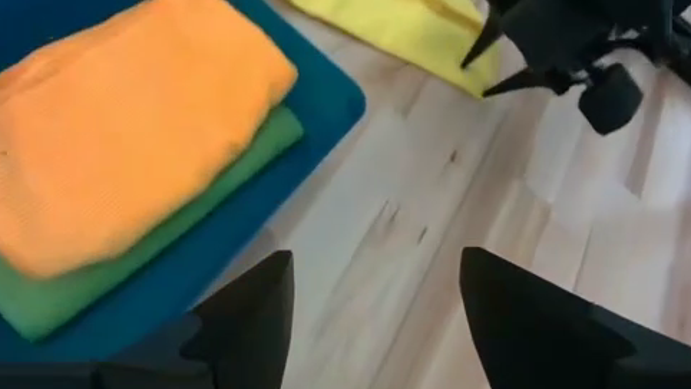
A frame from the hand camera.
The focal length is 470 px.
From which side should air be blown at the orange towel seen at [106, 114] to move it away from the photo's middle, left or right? right
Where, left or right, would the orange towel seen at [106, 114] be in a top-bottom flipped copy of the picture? left
